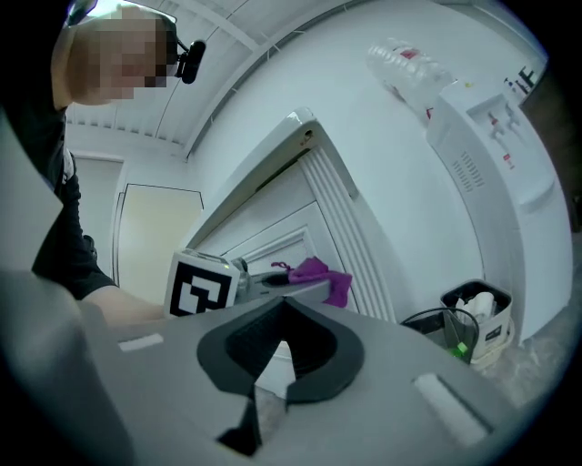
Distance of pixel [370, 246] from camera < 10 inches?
Yes.
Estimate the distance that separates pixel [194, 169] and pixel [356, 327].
98.7 inches.
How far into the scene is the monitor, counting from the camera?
Can't see any monitor.
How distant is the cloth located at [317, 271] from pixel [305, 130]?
8.7 inches.
